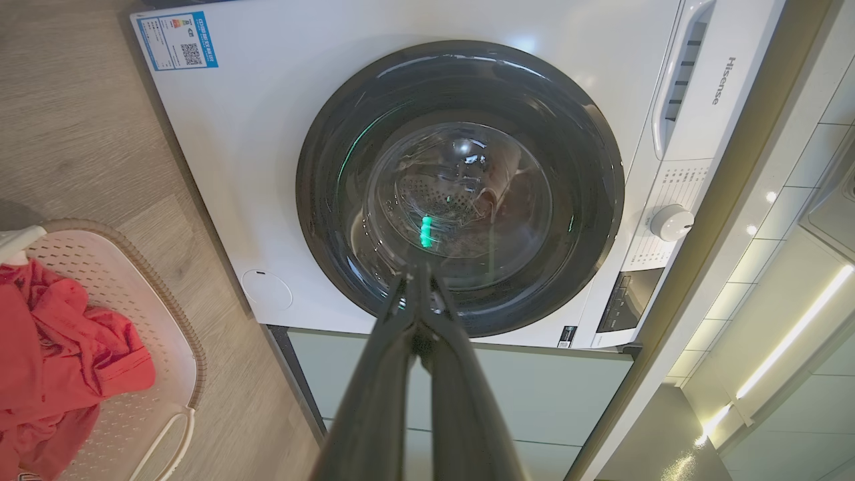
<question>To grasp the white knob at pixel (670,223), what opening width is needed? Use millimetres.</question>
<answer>55 mm</answer>
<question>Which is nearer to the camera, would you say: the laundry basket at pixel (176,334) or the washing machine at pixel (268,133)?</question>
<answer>the laundry basket</answer>
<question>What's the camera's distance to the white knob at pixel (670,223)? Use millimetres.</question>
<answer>462 mm</answer>
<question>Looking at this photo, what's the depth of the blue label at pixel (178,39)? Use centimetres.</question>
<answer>43.6 cm</answer>
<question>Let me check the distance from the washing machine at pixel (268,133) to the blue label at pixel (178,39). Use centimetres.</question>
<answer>16.7 cm</answer>
